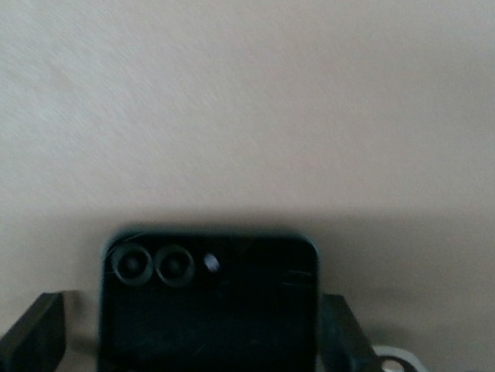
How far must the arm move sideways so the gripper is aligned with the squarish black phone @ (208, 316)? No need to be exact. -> right by 6mm
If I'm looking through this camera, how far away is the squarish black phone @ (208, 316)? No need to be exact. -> 146mm
